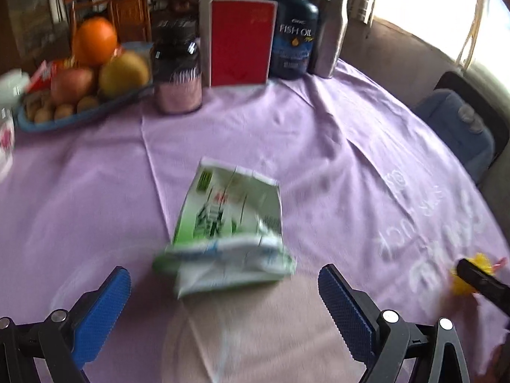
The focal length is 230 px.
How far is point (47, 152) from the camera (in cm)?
23.2
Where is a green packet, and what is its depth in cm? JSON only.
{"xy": [227, 242], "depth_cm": 10.9}
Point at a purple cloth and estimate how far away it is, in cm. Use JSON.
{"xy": [254, 367], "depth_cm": 12.0}
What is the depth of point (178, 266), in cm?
10.8
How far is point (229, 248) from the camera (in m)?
0.109
